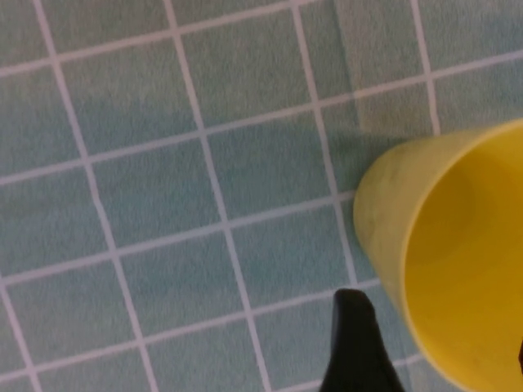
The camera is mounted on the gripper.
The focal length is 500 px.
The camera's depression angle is 82 deg.
